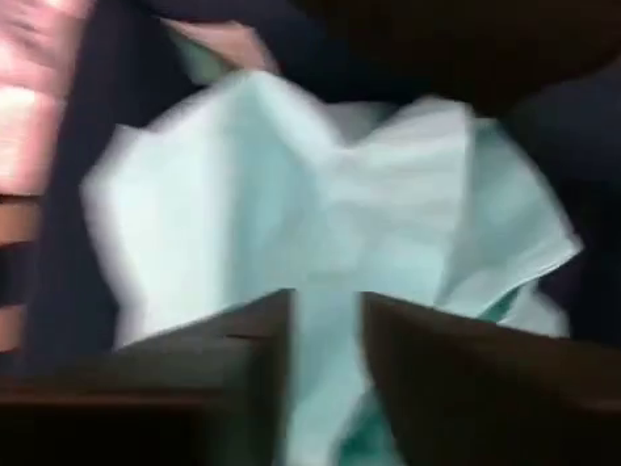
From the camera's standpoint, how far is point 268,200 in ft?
0.51

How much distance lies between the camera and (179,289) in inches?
6.02

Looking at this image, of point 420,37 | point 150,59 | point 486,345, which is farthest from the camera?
point 150,59

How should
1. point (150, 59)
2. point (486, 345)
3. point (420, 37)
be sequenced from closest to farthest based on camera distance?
point (486, 345), point (420, 37), point (150, 59)

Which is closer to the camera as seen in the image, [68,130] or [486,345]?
[486,345]

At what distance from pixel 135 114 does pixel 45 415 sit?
0.18 m

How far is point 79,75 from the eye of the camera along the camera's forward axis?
0.557 feet

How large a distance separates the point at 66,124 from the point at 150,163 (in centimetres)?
4.9

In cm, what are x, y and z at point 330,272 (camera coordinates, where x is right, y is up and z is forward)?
(0.7, -1.4, 15.2)

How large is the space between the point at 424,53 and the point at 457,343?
106 millimetres

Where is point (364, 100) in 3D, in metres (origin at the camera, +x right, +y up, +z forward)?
(0.022, 0.054, 0.174)

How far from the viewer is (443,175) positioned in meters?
0.14

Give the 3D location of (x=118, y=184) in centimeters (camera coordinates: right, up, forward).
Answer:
(-7.2, 1.8, 15.6)

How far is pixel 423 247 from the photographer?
0.479 ft

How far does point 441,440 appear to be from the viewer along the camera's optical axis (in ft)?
0.21

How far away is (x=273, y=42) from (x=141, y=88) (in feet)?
0.23

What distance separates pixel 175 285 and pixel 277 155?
0.06m

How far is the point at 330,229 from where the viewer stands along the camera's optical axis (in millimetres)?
150

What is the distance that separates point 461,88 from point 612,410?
0.12 meters

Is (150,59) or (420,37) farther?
(150,59)

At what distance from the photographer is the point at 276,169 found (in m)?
0.15

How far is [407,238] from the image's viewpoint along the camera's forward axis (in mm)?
146
